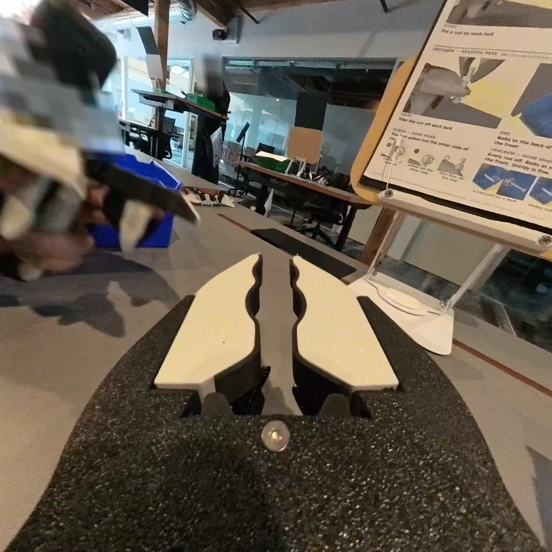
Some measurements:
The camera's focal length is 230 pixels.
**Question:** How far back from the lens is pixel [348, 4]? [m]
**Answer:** 3.32m.

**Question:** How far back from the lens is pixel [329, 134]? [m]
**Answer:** 3.93m.

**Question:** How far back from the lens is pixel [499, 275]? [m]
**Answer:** 3.35m.

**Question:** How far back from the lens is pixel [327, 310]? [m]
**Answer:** 0.09m.

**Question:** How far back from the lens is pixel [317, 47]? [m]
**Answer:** 3.69m.

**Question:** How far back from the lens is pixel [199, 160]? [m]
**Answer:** 3.30m.

